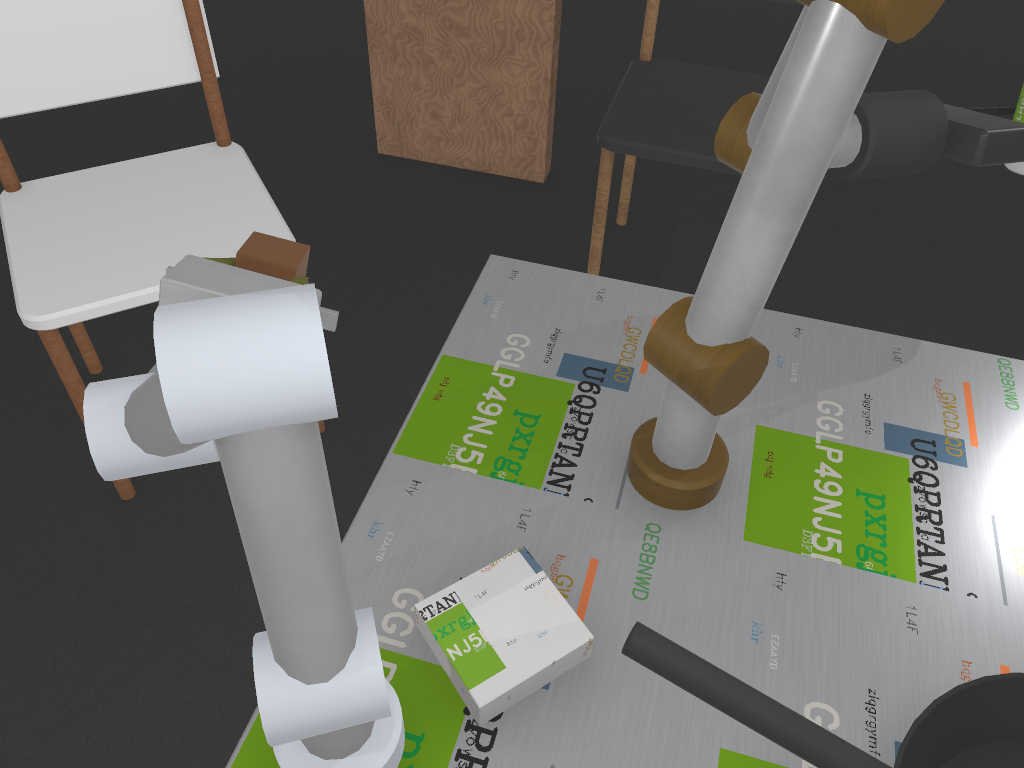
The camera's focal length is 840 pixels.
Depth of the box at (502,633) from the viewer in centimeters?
The box at (502,633) lies at roughly 56 cm from the camera.
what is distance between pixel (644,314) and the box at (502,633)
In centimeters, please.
Between pixel (644,314) and the box at (502,633), the distance is 39 cm.
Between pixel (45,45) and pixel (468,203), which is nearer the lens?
Of pixel (468,203) and pixel (45,45), the camera is closer to pixel (45,45).
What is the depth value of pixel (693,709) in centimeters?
The distance from the camera to pixel (693,709) is 55 cm.
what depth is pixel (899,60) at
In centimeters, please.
In camera coordinates, pixel (899,60) has a depth of 308 cm.
